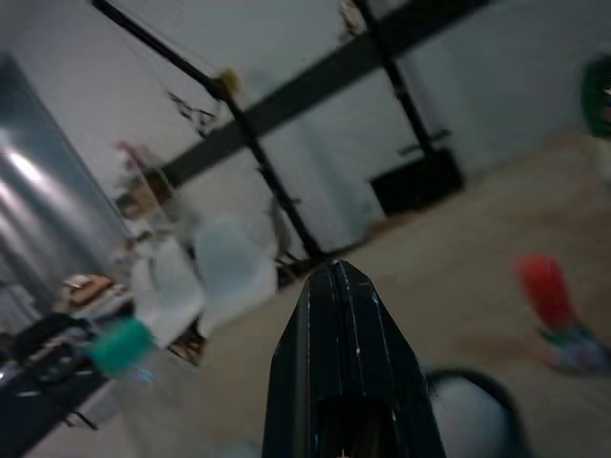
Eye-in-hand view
proximity winner the point at column 591, row 93 vs the point at column 579, row 385: the point at column 579, row 385
proximity winner the point at column 499, row 438 vs the point at column 537, row 361: the point at column 499, row 438
proximity winner the point at column 391, row 349 vs the point at column 163, row 355: the point at column 391, row 349
the point at column 346, row 301 z distance from camera: 0.081 meters
